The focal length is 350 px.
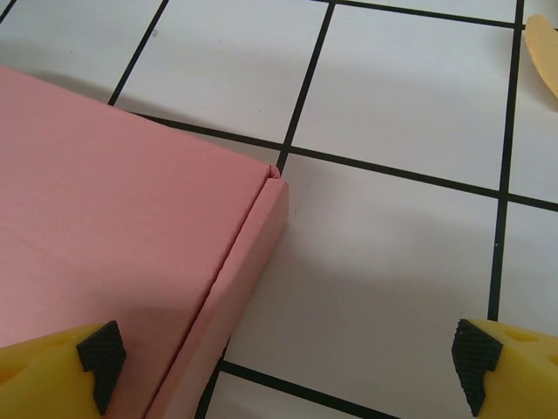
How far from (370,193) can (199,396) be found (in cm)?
10.9

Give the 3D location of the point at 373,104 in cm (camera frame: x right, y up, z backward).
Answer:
(4.7, 5.4, -17.2)

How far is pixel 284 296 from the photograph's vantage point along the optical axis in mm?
144

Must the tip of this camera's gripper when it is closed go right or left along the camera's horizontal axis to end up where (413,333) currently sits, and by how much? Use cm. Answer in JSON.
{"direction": "right", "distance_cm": 5.1}

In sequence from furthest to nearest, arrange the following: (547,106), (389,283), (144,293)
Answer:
(547,106)
(389,283)
(144,293)

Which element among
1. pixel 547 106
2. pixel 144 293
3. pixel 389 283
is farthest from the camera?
pixel 547 106

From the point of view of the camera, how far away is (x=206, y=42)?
0.195 meters

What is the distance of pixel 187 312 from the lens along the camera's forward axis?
0.323 ft

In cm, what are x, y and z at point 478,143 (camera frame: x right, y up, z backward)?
(9.3, 3.2, -16.0)

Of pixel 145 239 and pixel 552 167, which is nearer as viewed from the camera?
pixel 145 239

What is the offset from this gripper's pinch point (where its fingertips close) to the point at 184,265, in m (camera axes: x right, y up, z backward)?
(-0.030, 0.019, -0.010)

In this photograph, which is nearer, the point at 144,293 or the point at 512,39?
the point at 144,293

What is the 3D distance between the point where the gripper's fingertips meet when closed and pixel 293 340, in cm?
4.7

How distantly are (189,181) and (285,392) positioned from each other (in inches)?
3.43

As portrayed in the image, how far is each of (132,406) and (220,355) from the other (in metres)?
0.047

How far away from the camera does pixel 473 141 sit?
160mm

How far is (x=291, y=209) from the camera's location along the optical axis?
156 millimetres

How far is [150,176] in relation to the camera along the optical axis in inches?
4.56

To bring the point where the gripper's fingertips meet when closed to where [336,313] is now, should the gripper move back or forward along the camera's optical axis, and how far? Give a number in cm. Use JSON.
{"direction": "forward", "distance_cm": 4.7}

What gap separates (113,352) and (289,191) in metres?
0.096

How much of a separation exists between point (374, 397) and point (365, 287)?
4.1cm

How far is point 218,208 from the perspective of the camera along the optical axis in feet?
0.362

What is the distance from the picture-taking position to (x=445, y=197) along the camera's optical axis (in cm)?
15.2

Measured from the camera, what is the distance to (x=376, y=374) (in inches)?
5.15

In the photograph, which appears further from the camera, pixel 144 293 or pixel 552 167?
pixel 552 167

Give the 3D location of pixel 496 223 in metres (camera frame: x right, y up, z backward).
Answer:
(0.093, -0.005, -0.146)

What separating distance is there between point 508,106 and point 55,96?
20.1cm
